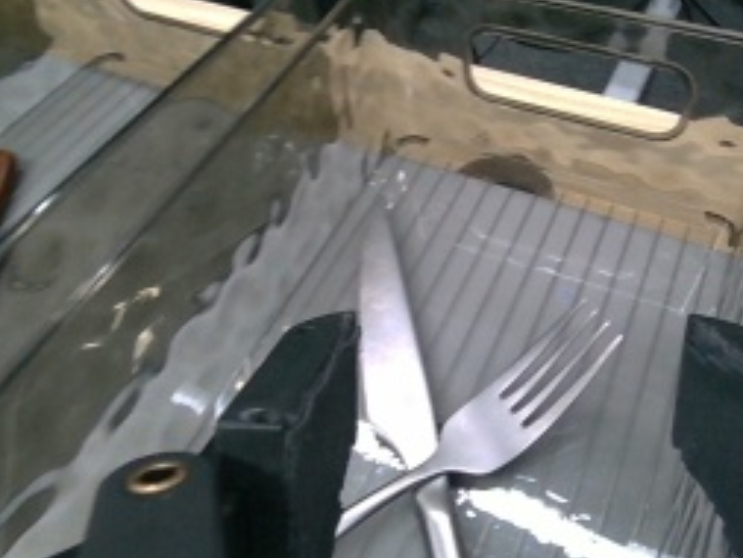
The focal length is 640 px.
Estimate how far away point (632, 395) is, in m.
0.213
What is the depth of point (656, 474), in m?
0.198
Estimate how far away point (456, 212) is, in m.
0.260
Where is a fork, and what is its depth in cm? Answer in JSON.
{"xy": [518, 406], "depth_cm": 20.8}
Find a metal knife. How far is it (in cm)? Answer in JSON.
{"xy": [392, 365], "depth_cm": 21.5}
